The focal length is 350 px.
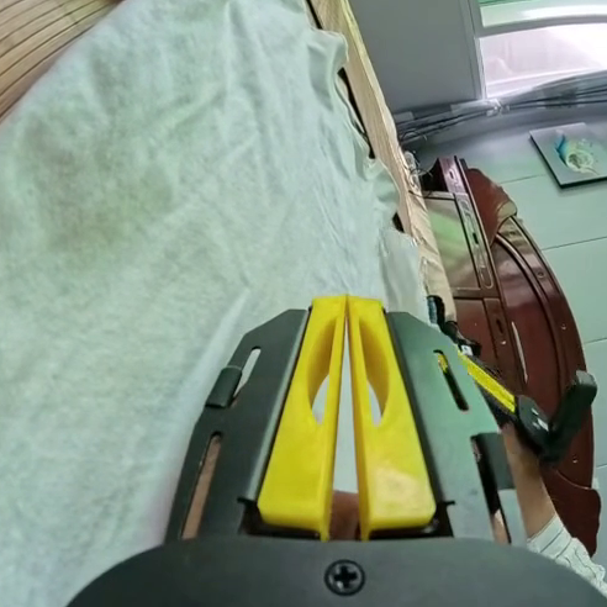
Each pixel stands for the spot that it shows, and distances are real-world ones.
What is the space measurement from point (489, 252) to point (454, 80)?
1.837m

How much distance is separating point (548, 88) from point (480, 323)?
2.707 metres

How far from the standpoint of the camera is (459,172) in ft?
8.897

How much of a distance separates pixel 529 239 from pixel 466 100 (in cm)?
164.3

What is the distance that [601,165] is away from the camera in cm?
229.6

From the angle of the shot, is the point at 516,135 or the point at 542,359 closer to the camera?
the point at 542,359

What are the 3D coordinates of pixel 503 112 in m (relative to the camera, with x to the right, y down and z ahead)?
(1.951, -1.930, 2.810)

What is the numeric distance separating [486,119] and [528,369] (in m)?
2.570

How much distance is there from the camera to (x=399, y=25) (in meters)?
2.282

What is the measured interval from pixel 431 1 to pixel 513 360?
2.811 meters

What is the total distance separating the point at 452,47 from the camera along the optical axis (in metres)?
2.404

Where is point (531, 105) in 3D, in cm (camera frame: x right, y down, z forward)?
(222.0, -201.5, 268.2)

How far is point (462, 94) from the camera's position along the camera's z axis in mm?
2827

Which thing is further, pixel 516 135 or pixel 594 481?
pixel 516 135

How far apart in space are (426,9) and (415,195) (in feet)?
5.453

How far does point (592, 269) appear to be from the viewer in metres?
1.996

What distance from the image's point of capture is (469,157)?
3.036m

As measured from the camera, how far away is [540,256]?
2.208 meters

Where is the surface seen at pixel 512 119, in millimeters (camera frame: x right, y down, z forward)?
(2081, -1908, 2856)

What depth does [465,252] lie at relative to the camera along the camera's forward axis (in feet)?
7.198
